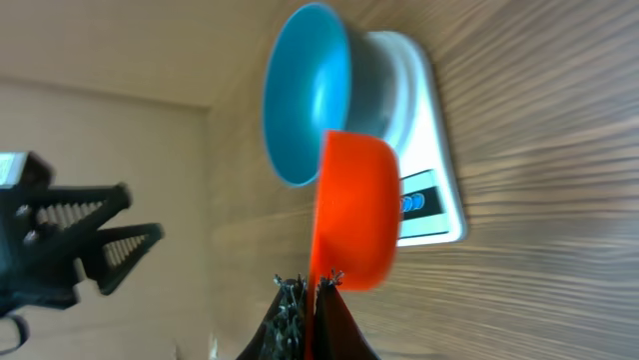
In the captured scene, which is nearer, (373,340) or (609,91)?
(609,91)

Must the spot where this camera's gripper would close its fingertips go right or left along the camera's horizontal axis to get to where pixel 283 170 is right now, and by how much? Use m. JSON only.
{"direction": "left", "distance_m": 0.035}

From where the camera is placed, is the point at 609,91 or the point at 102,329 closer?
the point at 609,91

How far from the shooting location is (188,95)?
2.954ft

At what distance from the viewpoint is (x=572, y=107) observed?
0.206 m

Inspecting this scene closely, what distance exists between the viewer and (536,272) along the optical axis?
22.2 centimetres

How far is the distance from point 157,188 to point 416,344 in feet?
2.730

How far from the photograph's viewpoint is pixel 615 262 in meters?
0.188

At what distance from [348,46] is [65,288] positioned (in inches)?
11.73

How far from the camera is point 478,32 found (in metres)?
0.260

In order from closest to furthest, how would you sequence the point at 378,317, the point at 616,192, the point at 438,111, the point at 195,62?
the point at 616,192
the point at 438,111
the point at 378,317
the point at 195,62

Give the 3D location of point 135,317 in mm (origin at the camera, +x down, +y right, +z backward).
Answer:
(366, -478, -847)

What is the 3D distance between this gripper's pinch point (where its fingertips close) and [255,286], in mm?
609

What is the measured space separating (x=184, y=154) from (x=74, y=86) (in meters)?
0.313

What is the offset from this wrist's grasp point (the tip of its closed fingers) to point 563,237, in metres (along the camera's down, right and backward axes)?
(0.004, 0.161, -0.115)

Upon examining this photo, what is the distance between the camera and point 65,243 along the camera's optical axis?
8.62 inches

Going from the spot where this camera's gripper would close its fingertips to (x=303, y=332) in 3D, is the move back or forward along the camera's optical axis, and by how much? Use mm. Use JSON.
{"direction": "back", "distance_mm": 31}

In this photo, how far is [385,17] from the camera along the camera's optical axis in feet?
1.151

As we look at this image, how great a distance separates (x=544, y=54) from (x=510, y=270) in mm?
154

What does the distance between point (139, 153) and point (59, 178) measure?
0.624 ft

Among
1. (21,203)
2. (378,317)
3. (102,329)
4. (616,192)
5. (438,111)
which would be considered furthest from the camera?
(102,329)

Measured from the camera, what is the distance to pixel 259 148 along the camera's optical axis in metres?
0.650

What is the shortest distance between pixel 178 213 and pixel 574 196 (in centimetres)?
94.2

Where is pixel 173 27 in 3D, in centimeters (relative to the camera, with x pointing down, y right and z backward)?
(-29.4, -28.0, -62.7)

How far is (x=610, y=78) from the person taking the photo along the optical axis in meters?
0.190

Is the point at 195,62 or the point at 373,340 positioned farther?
the point at 195,62

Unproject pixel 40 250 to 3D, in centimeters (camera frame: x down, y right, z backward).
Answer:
(4.7, -18.2, -21.1)
